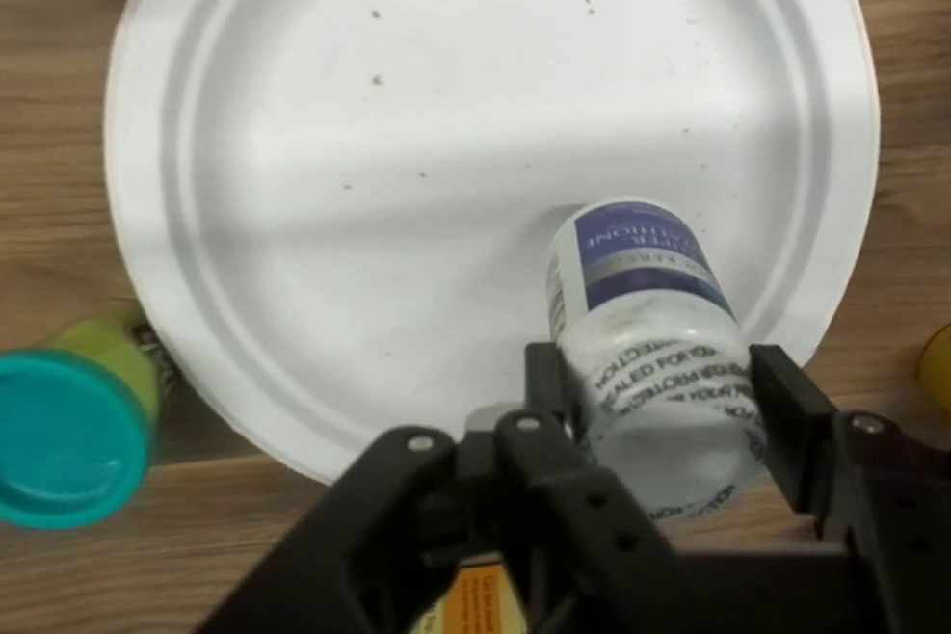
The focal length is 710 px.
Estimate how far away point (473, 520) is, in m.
0.117
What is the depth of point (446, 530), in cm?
11.5
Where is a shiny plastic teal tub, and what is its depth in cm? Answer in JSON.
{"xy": [43, 436], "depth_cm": 18.3}
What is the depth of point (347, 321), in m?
0.231
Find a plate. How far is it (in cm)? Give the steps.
Pixel: (466, 114)
Endpoints: (111, 211), (869, 211)
Apparent span = 869 - 111 = 758 px
Actual span ≈ 22.0 cm
Depth = focal length × actual span / apparent span = 710 × 22.0 / 758 = 20.6 cm
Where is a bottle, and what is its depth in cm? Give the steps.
Pixel: (652, 350)
Endpoints: (573, 377), (742, 335)
Apparent span = √((742 - 573)² + (377 - 335)²) = 174 px
Actual span ≈ 3.8 cm
Depth = focal length × actual span / apparent span = 710 × 3.8 / 174 = 15.5 cm
